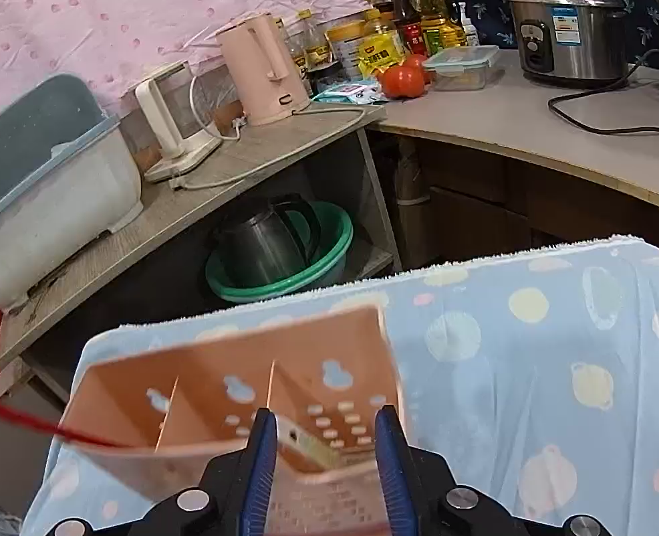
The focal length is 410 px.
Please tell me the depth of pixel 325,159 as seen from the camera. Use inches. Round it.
about 35 in
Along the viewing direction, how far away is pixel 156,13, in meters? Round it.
about 0.75 m
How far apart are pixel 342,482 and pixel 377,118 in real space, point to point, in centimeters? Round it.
about 70 cm
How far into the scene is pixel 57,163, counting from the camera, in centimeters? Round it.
about 53 cm
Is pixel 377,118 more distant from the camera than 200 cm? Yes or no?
no
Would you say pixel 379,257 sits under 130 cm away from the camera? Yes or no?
yes
